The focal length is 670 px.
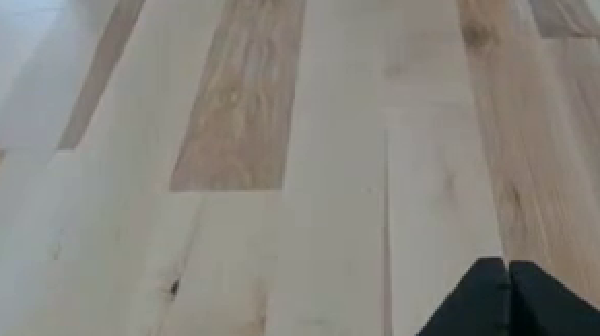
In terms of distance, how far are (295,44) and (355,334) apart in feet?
0.599

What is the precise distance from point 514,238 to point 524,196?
24mm

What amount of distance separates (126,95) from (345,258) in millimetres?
145

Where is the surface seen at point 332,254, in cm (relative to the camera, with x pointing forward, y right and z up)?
(25.6, 1.3, -3.2)

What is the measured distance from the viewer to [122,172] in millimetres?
299

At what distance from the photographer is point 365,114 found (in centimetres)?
31.5

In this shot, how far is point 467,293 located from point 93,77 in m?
0.296

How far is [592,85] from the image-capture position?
320mm

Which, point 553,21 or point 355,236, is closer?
point 355,236

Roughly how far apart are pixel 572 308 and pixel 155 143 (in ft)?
0.830

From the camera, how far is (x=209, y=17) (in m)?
0.388

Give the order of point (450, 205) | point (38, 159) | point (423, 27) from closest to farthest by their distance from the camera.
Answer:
point (450, 205)
point (38, 159)
point (423, 27)

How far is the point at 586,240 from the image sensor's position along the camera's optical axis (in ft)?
0.812

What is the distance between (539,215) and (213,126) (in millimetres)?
149

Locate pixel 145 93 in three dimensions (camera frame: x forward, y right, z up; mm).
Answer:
(339, -70, 35)

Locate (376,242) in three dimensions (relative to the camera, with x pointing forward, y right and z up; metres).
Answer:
(0.258, 0.030, -0.028)

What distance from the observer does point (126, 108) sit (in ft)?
1.089

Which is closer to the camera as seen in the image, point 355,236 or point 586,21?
point 355,236

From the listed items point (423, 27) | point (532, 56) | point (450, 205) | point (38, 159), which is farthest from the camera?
point (423, 27)

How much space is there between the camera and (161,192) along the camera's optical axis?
0.947 feet

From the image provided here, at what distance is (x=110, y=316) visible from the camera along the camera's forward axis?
246 mm

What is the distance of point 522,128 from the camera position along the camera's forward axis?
29.9 centimetres

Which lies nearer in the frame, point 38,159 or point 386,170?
point 386,170
